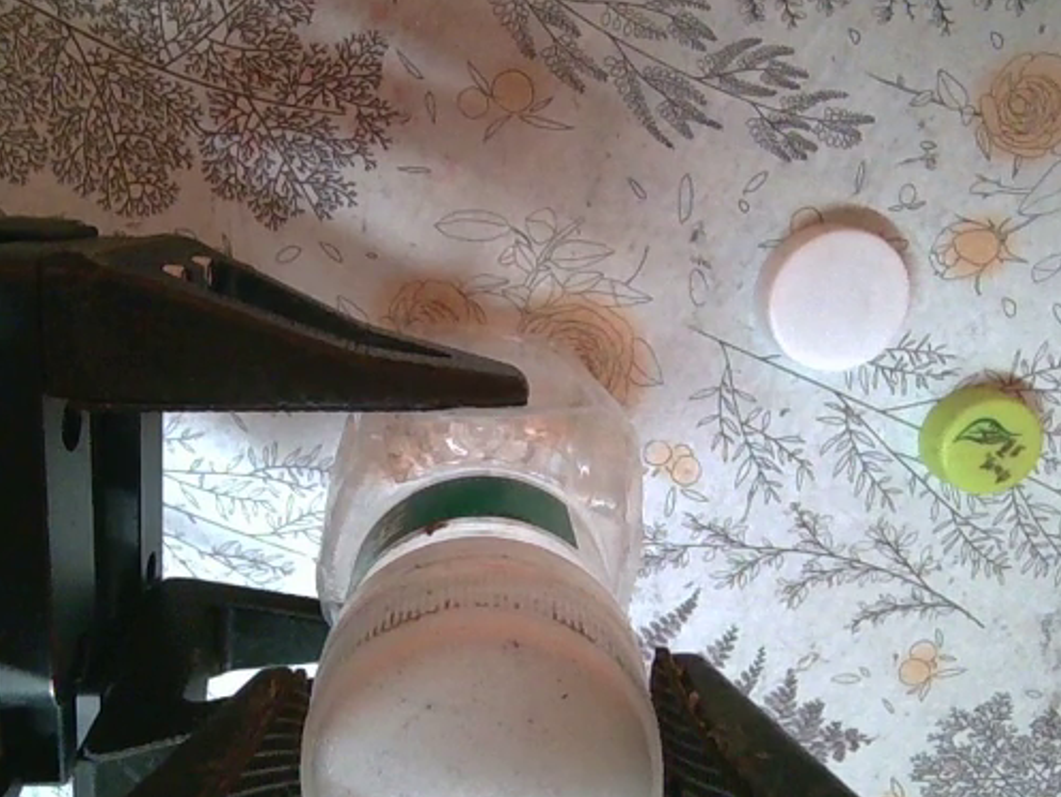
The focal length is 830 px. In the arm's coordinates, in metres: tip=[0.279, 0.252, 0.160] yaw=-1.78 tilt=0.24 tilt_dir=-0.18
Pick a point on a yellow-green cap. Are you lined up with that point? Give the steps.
Yellow-green cap: pixel (978, 436)
Going straight down, the gripper lands at: (479, 700)
Offset right in the picture: about 0.142 m
Offset up in the picture: about -0.008 m, ignoring height (the point only appears above the landing spot because of the viewpoint)
Picture right, in the arm's axes = (cos(yaw), sin(yaw)) = (cos(-1.78), sin(-1.78)) = (-0.208, -0.978)
Picture up, in the arm's axes = (-sin(yaw), cos(yaw)) = (0.978, -0.208)
Move = offset right * picture right + offset up * picture up = 0.142 * (-0.208, -0.978) + (-0.008) * (0.978, -0.208) = (-0.037, -0.137) m
New position = tip + move = (0.279, 0.252) + (-0.037, -0.137) = (0.242, 0.115) m
Distance to move = sqrt((-0.037)^2 + (-0.137)^2) = 0.142 m
Lined up (within 0.02 m)? 0.142 >= 0.02, so no
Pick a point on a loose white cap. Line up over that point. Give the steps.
Loose white cap: pixel (837, 291)
Going straight down, the gripper lands at: (479, 700)
Offset right in the picture: about 0.098 m
Offset up in the picture: about 0.034 m
Picture right, in the arm's axes = (cos(yaw), sin(yaw)) = (cos(-1.78), sin(-1.78)) = (-0.208, -0.978)
Picture up, in the arm's axes = (-sin(yaw), cos(yaw)) = (0.978, -0.208)
Move = offset right * picture right + offset up * picture up = 0.098 * (-0.208, -0.978) + 0.034 * (0.978, -0.208) = (0.013, -0.103) m
New position = tip + move = (0.279, 0.252) + (0.013, -0.103) = (0.292, 0.149) m
Distance to move = sqrt(0.013^2 + (-0.103)^2) = 0.104 m
Lined up before the move (within 0.02 m)? 0.104 >= 0.02, so no
